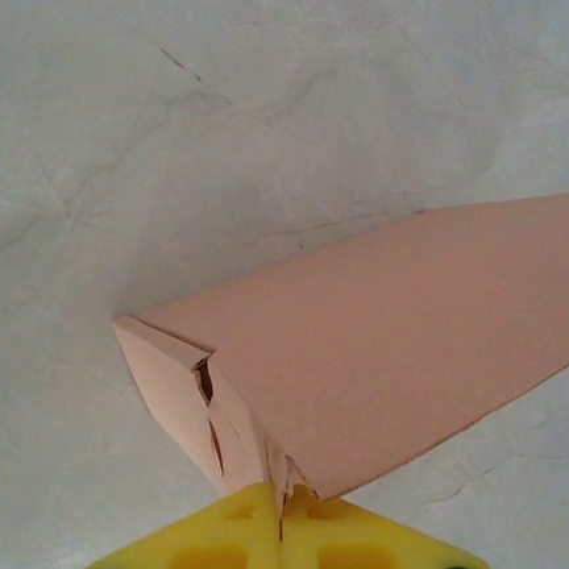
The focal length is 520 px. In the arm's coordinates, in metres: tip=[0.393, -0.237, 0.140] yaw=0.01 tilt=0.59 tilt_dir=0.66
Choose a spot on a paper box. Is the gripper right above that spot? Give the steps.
Paper box: at (320, 369)
Going straight down, the gripper lands at: (151, 397)
Offset right in the picture ≈ 0.011 m
Offset up in the picture ≈ 0.024 m
Picture right, in the arm's axes = (cos(yaw), sin(yaw)) = (cos(0.01), sin(0.01)) = (1.000, 0.010)
Picture up, in the arm's axes = (-sin(yaw), cos(yaw)) = (-0.010, 1.000)
Move = offset right * picture right + offset up * picture up = 0.011 * (1.000, 0.010) + 0.024 * (-0.010, 1.000) = (0.011, 0.024) m
Goal = tip + move = (0.393, -0.237) + (0.011, 0.024) = (0.404, -0.213) m
Length of the move = sqrt(0.011^2 + 0.024^2) = 0.026 m
Lined up (within 0.02 m)? 0.026 >= 0.02, so no
